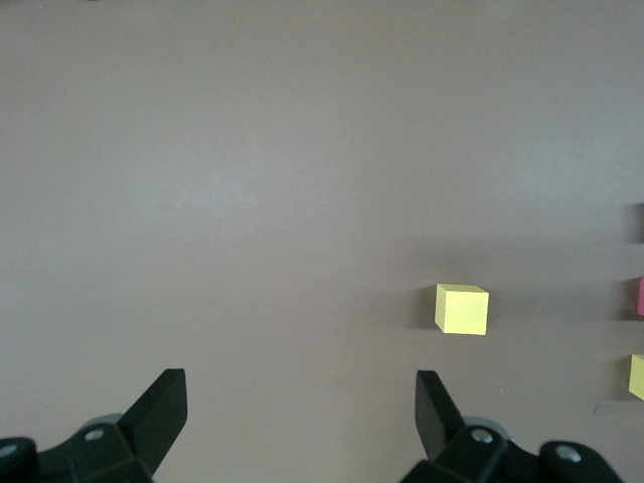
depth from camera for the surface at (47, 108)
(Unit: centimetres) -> ~64cm.
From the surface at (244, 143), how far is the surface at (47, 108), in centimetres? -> ~34cm.
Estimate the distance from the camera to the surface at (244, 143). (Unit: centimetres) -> ~62cm.
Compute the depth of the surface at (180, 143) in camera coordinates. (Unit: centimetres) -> ~63cm.
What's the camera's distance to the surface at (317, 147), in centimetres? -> ~62cm.
